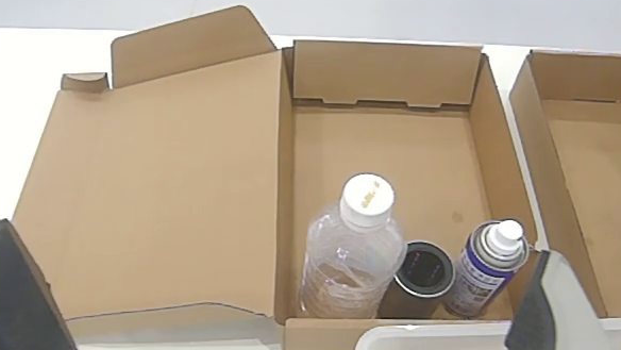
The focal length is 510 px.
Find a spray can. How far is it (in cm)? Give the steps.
Pixel: (496, 250)
Edges: (463, 250), (506, 284)
Size in pixels = √((506 − 463)² + (284 − 250)²) = 55 px
Actual size ≈ 4.1 cm
Distance = focal length × actual size / size in pixels = 510 × 4.1 / 55 = 38.0 cm
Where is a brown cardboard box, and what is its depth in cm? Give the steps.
Pixel: (174, 192)
Edges: (33, 162), (527, 200)
Size in pixels = √((527 − 33)² + (200 − 162)²) = 495 px
Actual size ≈ 49.3 cm
Distance = focal length × actual size / size in pixels = 510 × 49.3 / 495 = 50.8 cm
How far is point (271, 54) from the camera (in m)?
0.54
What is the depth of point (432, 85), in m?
0.56
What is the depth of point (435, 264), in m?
0.40
